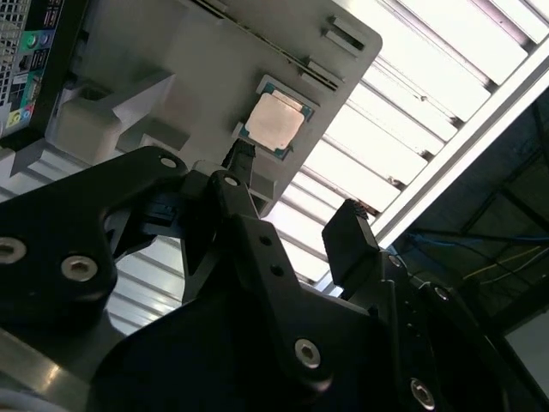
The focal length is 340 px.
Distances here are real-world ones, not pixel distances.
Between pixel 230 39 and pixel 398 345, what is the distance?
10.74 inches

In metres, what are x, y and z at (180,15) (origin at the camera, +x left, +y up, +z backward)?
(0.075, 0.152, -0.274)

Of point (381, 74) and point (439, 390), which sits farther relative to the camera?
point (381, 74)

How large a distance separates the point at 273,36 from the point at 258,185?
0.423ft

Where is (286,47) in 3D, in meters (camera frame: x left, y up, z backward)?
(-0.011, 0.131, -0.284)

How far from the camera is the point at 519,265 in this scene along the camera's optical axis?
1.382 meters

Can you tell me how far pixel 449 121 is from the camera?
32.0 centimetres

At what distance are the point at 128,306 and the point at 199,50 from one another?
0.338 m

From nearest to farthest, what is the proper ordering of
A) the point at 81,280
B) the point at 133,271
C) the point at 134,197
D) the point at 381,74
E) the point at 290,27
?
1. the point at 81,280
2. the point at 134,197
3. the point at 290,27
4. the point at 381,74
5. the point at 133,271

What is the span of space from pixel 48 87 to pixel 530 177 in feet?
4.693

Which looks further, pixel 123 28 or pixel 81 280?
pixel 123 28

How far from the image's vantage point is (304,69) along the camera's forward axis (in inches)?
11.36

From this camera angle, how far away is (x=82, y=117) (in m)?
0.177

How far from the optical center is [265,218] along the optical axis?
0.373 m

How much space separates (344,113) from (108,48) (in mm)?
214

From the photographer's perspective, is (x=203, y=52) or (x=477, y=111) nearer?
(x=203, y=52)

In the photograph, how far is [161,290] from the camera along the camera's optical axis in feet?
1.421

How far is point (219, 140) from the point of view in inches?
12.78

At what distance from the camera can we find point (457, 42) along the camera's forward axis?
28.6cm

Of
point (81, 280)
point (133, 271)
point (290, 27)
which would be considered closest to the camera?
point (81, 280)

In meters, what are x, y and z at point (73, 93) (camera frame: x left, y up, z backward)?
(0.162, 0.090, -0.273)

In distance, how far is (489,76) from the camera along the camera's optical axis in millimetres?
299

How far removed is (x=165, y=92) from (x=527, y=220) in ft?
4.761
